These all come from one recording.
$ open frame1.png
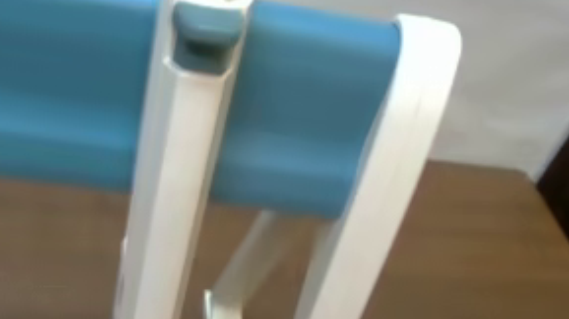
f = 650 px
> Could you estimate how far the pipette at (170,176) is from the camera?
20.1 cm.
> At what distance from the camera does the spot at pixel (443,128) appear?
65.6 cm.
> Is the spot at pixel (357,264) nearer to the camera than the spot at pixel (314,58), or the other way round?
The spot at pixel (314,58).
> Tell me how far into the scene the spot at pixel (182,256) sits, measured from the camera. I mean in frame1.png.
21.7 cm.
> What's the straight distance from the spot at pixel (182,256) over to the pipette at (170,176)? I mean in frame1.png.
3.2 cm.
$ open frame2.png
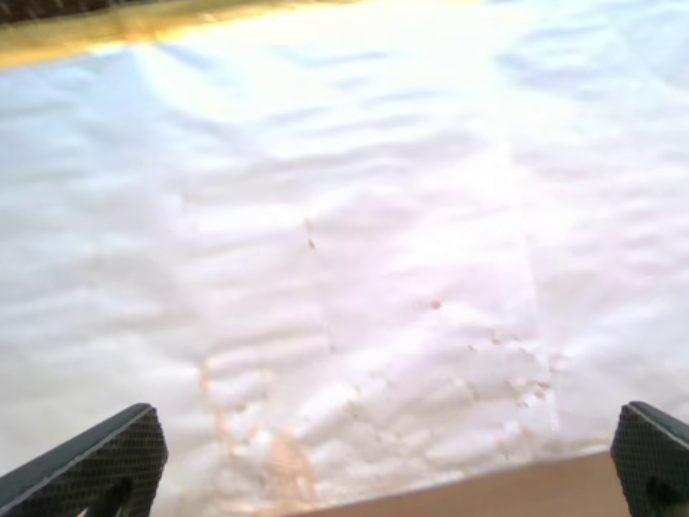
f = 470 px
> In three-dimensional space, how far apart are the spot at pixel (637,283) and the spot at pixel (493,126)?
31.1 cm.
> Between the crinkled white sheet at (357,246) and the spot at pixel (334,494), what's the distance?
34.8 cm.
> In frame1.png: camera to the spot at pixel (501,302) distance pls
55.9 cm.
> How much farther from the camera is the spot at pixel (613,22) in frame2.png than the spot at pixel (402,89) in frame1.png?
44.3 cm.
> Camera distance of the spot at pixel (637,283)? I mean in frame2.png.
64.9 cm.
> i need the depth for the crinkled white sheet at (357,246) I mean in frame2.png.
65.7 cm.
